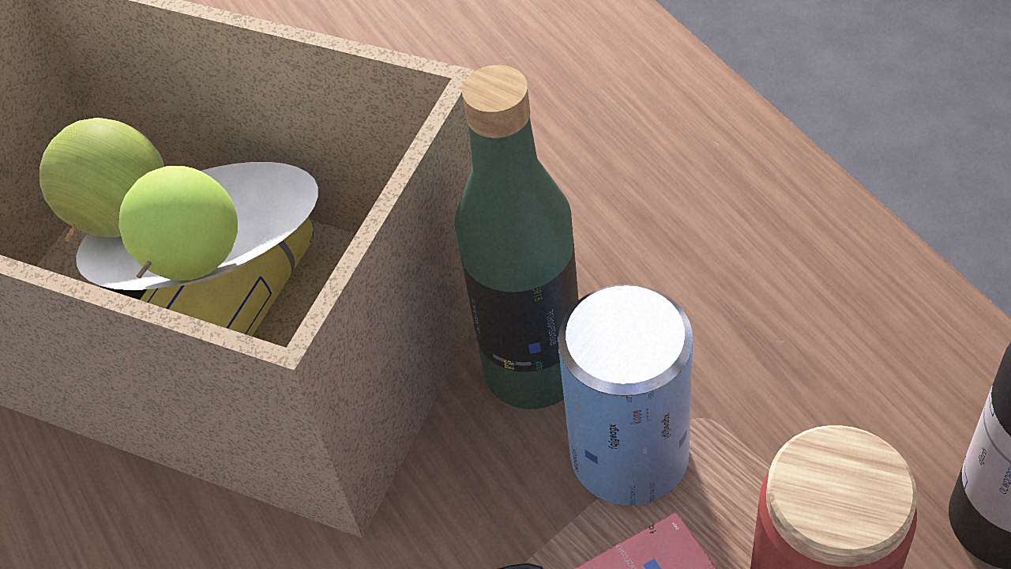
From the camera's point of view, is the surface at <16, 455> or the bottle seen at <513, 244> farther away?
the surface at <16, 455>
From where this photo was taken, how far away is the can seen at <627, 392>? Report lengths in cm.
around 63.0 centimetres
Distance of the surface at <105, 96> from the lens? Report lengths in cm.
around 85.2 centimetres
